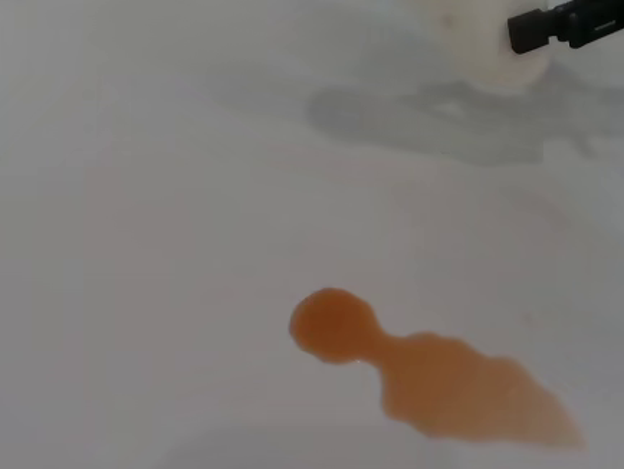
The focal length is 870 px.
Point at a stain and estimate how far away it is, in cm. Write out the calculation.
Location: (453, 392)
Endpoints: (290, 324), (584, 444)
Size in the image = √((584 - 290)² + (444 - 324)²) = 318 px
Real size ≈ 12.8 cm
Depth = focal length × real size / size in the image = 870 × 12.8 / 318 = 35.0 cm
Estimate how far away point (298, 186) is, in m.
0.444
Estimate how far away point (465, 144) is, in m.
0.523
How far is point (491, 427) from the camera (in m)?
0.343
